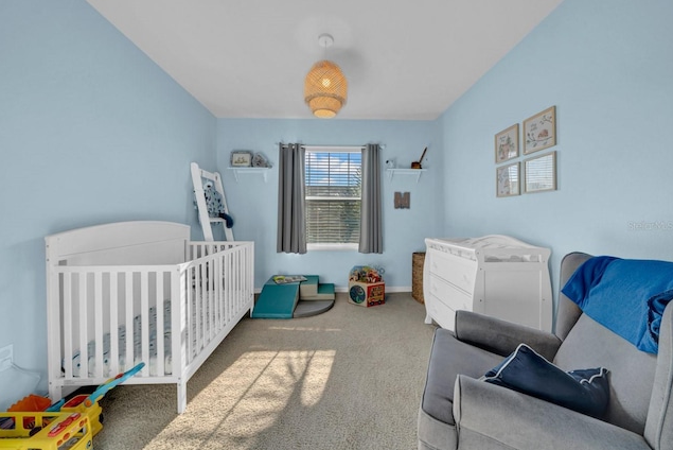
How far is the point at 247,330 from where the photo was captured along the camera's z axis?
226 centimetres

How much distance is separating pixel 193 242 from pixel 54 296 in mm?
1157

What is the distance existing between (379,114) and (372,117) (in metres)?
0.12

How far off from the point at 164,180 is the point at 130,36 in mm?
1086

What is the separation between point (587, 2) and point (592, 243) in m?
1.35

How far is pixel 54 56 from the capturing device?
1.37 metres

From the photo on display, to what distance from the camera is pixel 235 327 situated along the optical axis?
2.33 metres

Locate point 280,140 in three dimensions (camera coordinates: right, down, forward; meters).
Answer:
(-0.73, -1.09, 3.23)

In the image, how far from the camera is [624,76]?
48.7 inches

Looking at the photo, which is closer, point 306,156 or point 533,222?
point 533,222

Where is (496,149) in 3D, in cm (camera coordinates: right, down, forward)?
(139, -66, 217)

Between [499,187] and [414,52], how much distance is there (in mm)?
1320

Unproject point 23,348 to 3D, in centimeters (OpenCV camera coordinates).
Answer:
(-157, 62, 125)

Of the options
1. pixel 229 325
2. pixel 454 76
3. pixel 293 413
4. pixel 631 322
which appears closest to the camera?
pixel 631 322

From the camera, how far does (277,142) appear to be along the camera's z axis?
126 inches

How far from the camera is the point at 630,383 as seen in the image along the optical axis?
771 mm

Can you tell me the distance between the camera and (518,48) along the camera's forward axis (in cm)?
192

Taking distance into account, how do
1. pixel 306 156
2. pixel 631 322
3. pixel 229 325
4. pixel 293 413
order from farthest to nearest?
1. pixel 306 156
2. pixel 229 325
3. pixel 293 413
4. pixel 631 322

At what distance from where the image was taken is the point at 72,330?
54.7 inches

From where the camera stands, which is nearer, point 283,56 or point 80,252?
point 80,252

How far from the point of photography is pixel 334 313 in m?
2.64

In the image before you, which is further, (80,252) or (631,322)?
(80,252)

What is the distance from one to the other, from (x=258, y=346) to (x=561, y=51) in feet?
9.62
